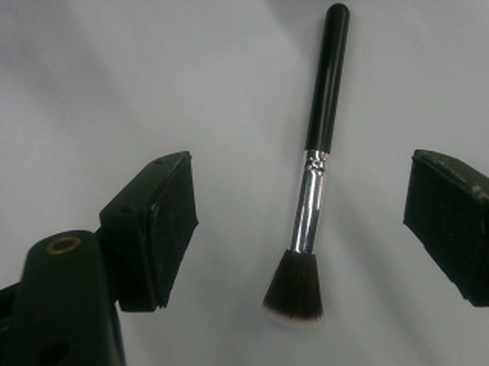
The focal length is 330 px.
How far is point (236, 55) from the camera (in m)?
0.170
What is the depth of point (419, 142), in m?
0.159
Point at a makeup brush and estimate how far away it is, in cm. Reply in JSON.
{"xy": [292, 298], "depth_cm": 13.8}
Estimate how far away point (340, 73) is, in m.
0.158
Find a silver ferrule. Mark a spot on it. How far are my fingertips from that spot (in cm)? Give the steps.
Where the fingertips would meet: pixel (303, 202), depth: about 11.2 cm
Silver ferrule: pixel (310, 199), depth: about 15.1 cm
Ahead = object depth - fingertip depth = 15.1 - 11.2 = 3.9 cm
Right of the fingertips: about 0.6 cm
Down from the fingertips: about 0.1 cm
Total distance = sqrt(ahead^2 + right^2 + down^2) = sqrt(3.9^2 + 0.6^2 + 0.1^2) = 3.9 cm
